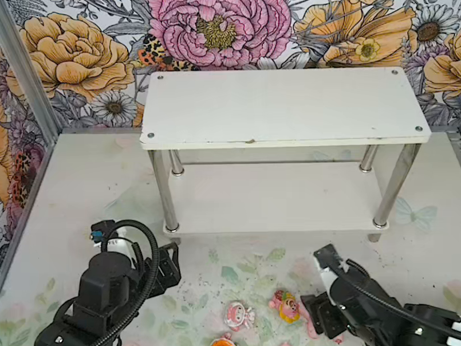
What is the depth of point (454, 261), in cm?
98.0
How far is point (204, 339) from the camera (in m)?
0.861
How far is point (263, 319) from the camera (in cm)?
89.1
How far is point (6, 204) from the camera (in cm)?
102.9
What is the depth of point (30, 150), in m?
1.143
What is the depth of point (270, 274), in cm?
94.9
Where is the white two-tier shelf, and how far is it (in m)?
(313, 150), 1.170 m
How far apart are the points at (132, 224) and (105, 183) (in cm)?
50.6
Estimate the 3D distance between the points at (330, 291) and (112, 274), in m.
0.349
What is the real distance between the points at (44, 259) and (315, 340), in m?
0.609
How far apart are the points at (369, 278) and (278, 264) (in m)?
0.382
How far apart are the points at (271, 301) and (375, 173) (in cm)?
40.8
